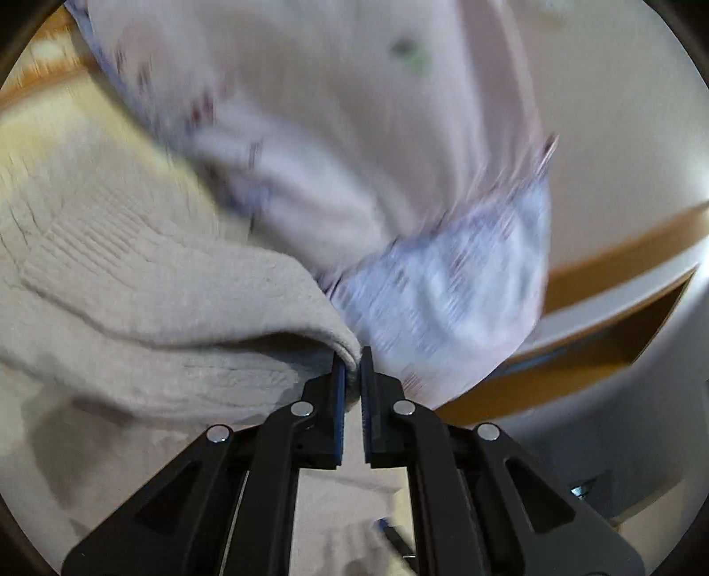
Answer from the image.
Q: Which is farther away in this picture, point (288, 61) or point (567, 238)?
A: point (567, 238)
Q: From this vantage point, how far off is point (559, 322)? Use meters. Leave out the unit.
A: 0.649
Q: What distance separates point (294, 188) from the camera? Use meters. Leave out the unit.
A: 0.203
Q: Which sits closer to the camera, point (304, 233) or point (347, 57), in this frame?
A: point (347, 57)
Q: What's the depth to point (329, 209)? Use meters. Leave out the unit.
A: 0.227
